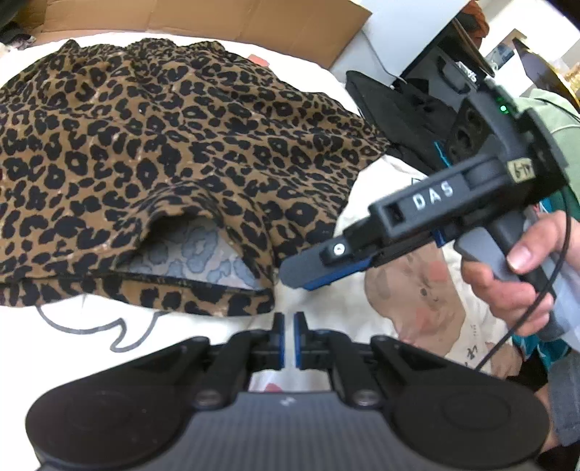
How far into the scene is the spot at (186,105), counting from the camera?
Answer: About 23.2cm from the camera.
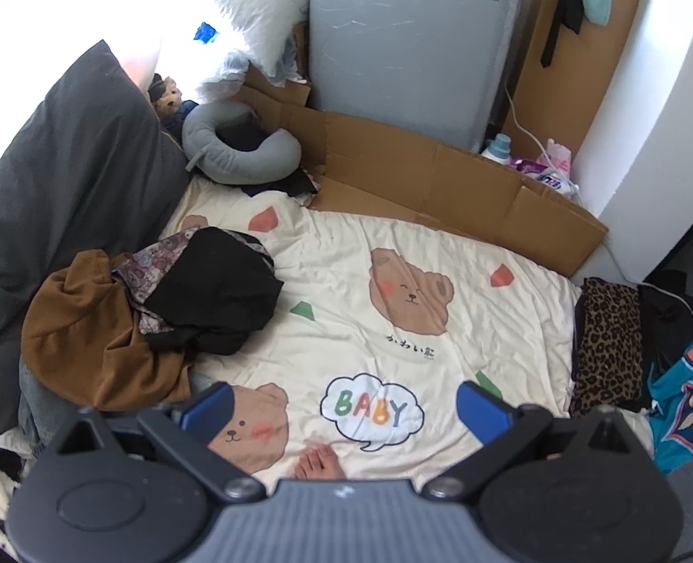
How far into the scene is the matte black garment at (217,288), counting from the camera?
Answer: About 58.9cm from the camera.
